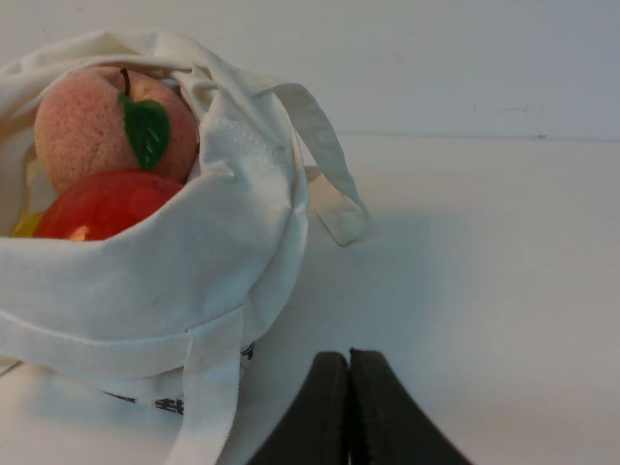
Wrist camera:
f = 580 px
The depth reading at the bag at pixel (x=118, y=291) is 0.218m.
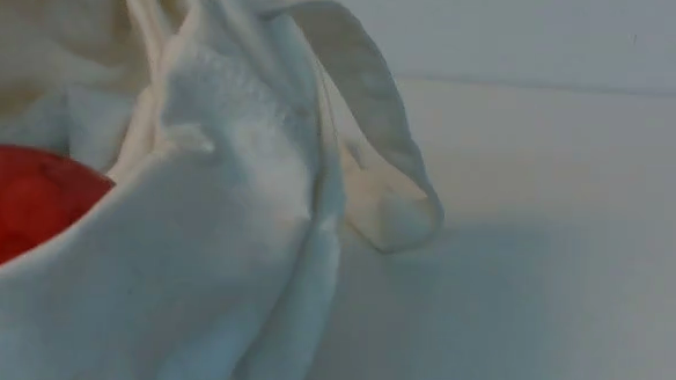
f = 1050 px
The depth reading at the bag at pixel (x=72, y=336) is 0.221m.
